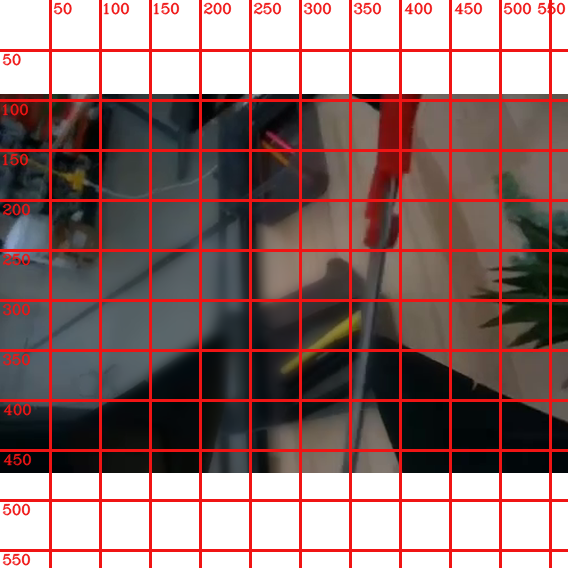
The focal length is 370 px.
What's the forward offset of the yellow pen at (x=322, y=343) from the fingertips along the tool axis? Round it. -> 27 centimeters
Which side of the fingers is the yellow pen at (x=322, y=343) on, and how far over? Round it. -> Right: 4 centimeters
